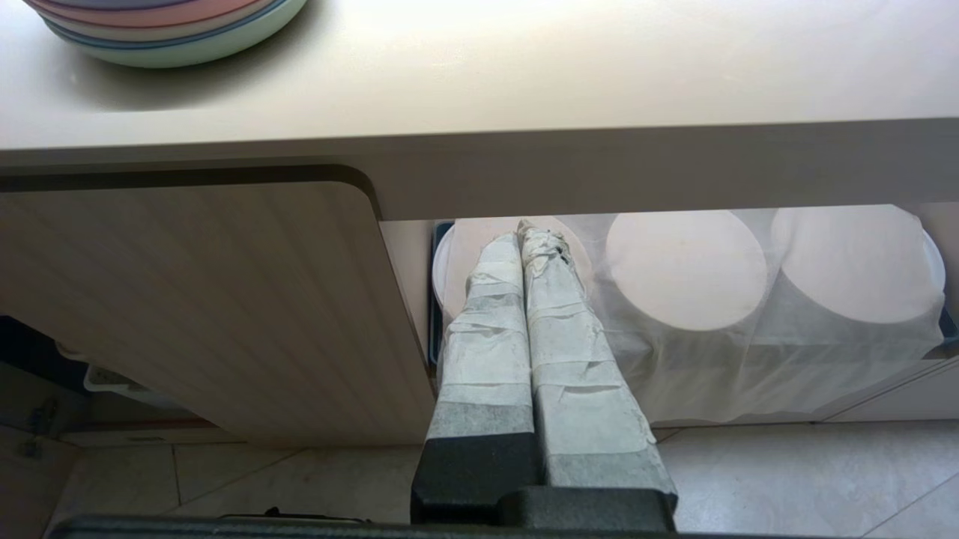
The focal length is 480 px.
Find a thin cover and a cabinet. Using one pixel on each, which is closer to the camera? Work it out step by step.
Thin cover: pixel (756, 299), depth ≈ 69.7 cm
Cabinet: pixel (202, 299), depth ≈ 47.6 cm
Comparison: 47.6 < 69.7
Answer: cabinet
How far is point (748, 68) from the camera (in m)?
0.33
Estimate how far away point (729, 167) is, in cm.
34.7
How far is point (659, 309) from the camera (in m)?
0.69
